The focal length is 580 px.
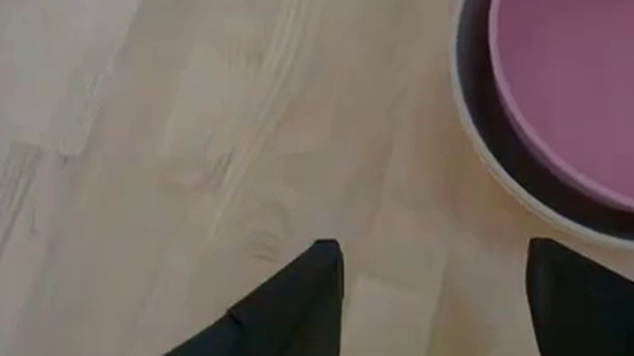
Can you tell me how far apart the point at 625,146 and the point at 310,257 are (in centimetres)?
23.7

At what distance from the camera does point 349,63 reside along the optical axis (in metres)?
0.337

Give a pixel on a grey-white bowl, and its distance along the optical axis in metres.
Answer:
(519,187), 0.235 metres

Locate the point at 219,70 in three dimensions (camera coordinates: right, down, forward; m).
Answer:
(-0.056, -0.064, 0.350)

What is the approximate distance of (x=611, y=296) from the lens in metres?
0.076

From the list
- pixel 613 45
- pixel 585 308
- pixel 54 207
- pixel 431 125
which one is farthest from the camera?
pixel 54 207

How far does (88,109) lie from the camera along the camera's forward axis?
14.13 inches

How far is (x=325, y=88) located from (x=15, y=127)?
0.611 ft

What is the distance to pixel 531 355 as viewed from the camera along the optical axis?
28.6cm

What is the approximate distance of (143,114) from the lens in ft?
1.156

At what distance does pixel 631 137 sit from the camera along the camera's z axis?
27.4cm

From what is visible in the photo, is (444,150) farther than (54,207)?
No

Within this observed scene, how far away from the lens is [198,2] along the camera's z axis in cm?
36.2

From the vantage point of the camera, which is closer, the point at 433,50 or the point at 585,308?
the point at 585,308

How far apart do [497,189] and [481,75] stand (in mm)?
84

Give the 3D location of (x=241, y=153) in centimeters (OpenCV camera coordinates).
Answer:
(-4.2, -1.4, 33.7)

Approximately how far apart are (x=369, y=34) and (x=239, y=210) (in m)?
0.127

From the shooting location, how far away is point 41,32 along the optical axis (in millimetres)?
375
